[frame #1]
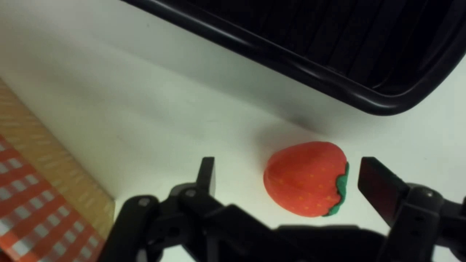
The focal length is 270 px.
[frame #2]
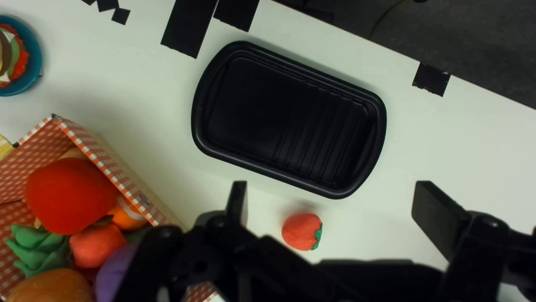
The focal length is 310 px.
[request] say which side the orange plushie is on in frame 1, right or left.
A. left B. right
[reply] B
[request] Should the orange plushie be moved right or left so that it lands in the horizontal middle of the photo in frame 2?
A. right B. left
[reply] A
